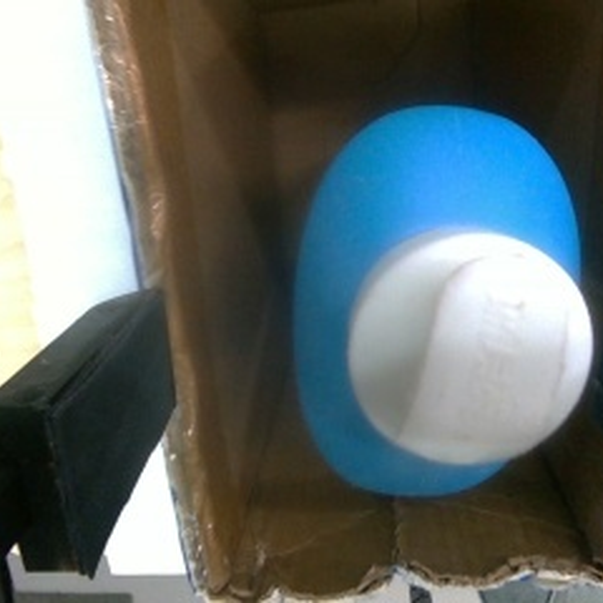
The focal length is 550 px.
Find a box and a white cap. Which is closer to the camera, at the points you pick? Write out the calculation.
Box: pixel (363, 64), depth ~ 24.3 cm
White cap: pixel (471, 322), depth ~ 6.6 cm
Comparison: 6.6 < 24.3
Answer: white cap
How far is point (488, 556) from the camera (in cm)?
12.2
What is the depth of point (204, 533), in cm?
12.4
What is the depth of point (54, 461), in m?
0.06
